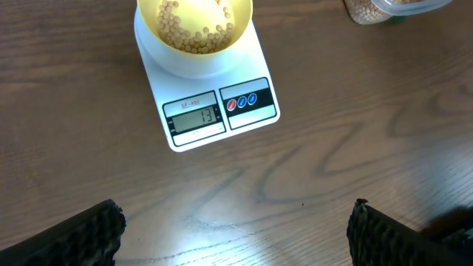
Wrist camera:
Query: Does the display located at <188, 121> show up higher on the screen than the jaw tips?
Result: Yes.
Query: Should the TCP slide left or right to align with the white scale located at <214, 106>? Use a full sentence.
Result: The lateral correction needed for the white scale located at <214, 106> is to the left.
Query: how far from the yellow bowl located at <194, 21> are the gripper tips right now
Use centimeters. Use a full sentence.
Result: Measured at the fingertips, my distance to the yellow bowl located at <194, 21> is 26.1cm.
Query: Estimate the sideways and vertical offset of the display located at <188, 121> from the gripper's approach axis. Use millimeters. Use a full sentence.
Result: The alignment correction needed for the display located at <188, 121> in the gripper's frame is 62mm to the left and 47mm down.
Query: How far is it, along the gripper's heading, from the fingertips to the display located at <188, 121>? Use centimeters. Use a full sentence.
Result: The along-axis distance from the fingertips to the display located at <188, 121> works out to 20.4cm.
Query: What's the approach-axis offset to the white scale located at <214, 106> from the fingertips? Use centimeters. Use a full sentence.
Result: To be level with the white scale located at <214, 106>, the gripper must still advance 22.0cm.
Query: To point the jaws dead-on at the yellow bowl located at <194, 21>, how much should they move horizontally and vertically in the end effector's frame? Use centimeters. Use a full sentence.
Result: To line the gripper up with the yellow bowl located at <194, 21> in its own frame, it should move 5.2cm to the left and 6.7cm up.
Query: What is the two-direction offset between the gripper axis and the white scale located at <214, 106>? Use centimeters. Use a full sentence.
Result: The in-plane displacement from the gripper axis to the white scale located at <214, 106> amounts to 3.0cm to the left and 3.3cm down.
